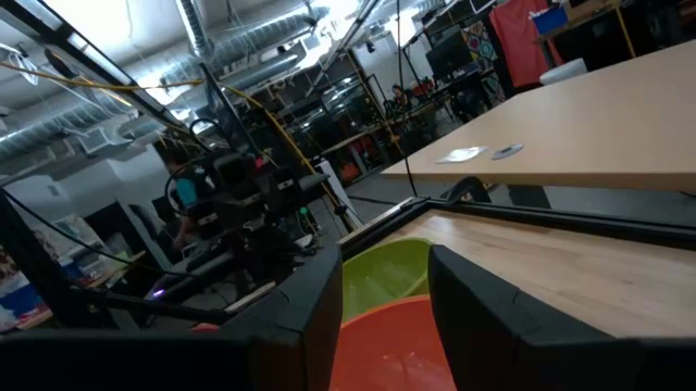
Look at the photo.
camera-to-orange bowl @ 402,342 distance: 32.5 cm
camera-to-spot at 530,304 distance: 6.8 cm
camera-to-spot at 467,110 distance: 457.4 cm
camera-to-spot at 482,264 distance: 49.2 cm
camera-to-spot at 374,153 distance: 537.4 cm
